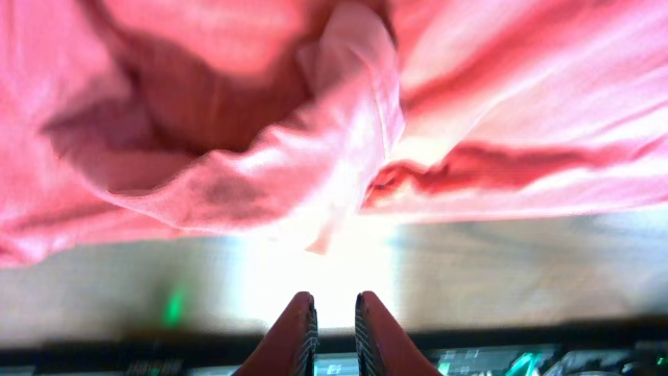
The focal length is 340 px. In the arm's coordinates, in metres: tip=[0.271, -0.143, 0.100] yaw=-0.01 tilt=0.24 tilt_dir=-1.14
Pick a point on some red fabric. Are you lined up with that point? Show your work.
Red fabric: at (195, 124)
Spot straight below the gripper: (317, 157)
Error right in the picture ≈ -0.061 m
Error up in the picture ≈ 0.004 m
Picture right, in the arm's axes = (cos(yaw), sin(yaw)) = (cos(-0.01), sin(-0.01)) = (1.000, -0.010)
Picture up, in the arm's axes = (-sin(yaw), cos(yaw)) = (0.010, 1.000)
Move = error right * picture right + error up * picture up = -0.061 * (1.000, -0.010) + 0.004 * (0.010, 1.000) = (-0.061, 0.005) m
Target = tip + move = (0.271, -0.143) + (-0.061, 0.005) = (0.210, -0.138) m
Distance to move = sqrt((-0.061)^2 + 0.005^2) = 0.061 m
Lined up (within 0.02 m)? 0.061 >= 0.02, so no
